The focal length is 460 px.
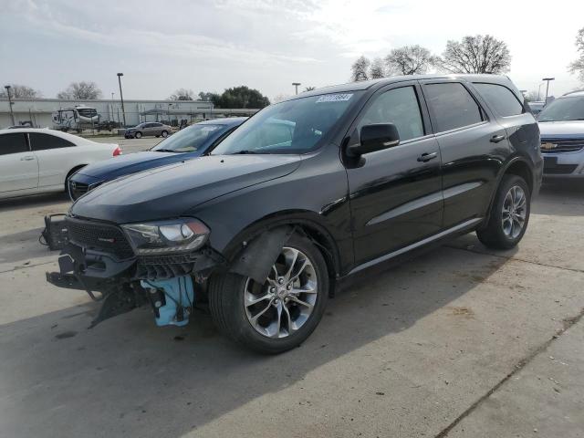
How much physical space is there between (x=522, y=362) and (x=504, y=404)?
49 centimetres

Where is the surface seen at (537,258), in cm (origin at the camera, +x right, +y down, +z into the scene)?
(254, 41, 480)

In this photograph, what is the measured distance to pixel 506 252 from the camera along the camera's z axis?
504 cm

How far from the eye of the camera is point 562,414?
7.84 feet

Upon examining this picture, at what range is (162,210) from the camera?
2.76 m

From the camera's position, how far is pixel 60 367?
312 centimetres

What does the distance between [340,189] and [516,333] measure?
5.22 ft

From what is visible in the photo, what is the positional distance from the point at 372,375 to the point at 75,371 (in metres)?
1.93

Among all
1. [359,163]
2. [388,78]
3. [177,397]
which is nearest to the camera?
[177,397]

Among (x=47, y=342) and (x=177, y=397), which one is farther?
(x=47, y=342)

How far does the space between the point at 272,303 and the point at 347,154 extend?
120 centimetres

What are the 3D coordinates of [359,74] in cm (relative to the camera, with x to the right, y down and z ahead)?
(1042, -2216, 7125)

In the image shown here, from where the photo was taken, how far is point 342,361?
2.99 m

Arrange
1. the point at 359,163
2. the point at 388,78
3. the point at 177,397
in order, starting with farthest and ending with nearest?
1. the point at 388,78
2. the point at 359,163
3. the point at 177,397

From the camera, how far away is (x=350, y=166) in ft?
11.1

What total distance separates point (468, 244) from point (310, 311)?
115 inches

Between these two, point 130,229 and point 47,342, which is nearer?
point 130,229

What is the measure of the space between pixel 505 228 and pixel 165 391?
12.6 ft

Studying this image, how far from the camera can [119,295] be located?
2.87 meters

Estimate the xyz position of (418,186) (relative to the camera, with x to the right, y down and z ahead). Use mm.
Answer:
(1036, -266, 3812)

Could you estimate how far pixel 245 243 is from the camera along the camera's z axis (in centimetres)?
288

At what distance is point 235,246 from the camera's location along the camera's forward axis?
9.19ft

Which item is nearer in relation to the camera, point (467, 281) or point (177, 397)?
point (177, 397)
